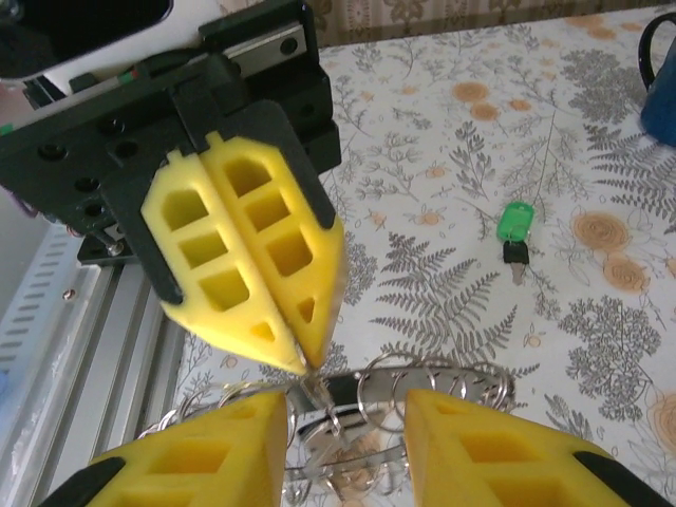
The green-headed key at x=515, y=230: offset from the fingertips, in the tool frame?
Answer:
Right: 5.3 inches / down: 1.8 inches / forward: 8.8 inches.
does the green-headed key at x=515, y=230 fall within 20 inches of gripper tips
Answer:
Yes.
